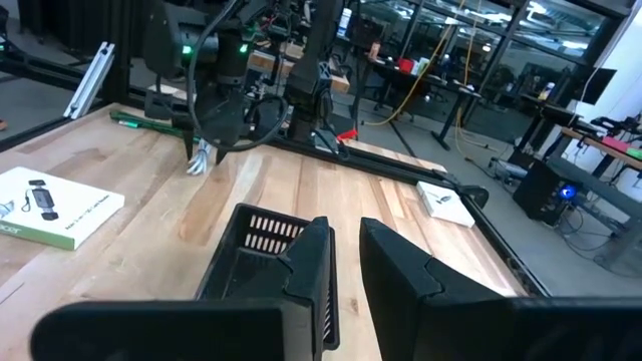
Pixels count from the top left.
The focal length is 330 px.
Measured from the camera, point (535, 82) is 13.2 feet away.
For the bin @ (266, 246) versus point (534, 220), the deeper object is point (534, 220).
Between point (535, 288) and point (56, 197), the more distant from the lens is point (535, 288).
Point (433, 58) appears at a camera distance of 12.8 feet.
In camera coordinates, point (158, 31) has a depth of 1.1 feet.
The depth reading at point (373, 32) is 12.2 feet.
